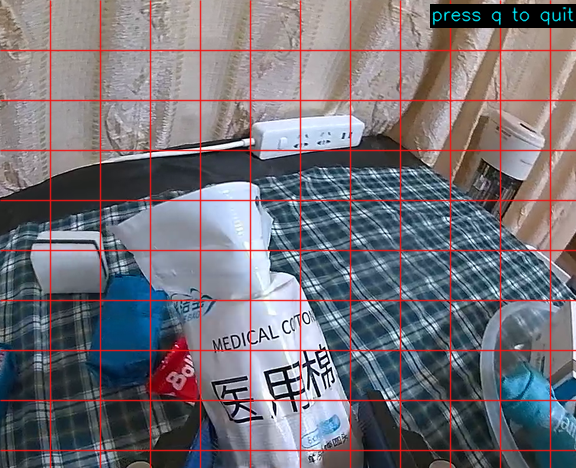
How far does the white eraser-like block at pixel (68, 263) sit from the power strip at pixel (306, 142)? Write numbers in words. Three hundred sixty-two millimetres
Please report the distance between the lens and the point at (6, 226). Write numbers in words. Three hundred seventeen millimetres
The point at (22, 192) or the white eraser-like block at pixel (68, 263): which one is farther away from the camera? The point at (22, 192)
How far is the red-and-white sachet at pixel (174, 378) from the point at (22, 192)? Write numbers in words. Three hundred forty-two millimetres
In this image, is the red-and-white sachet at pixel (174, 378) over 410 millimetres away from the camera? No
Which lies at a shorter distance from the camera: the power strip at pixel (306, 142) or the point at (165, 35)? The point at (165, 35)
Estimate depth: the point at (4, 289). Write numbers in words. Two hundred fifty-one millimetres
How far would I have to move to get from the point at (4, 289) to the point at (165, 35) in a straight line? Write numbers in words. Three hundred seven millimetres
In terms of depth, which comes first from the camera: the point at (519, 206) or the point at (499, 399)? The point at (499, 399)
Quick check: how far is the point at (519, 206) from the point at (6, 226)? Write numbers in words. One thousand one hundred twenty-two millimetres
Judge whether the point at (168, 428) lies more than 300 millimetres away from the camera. No
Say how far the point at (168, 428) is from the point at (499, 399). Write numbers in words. Two hundred twenty-three millimetres
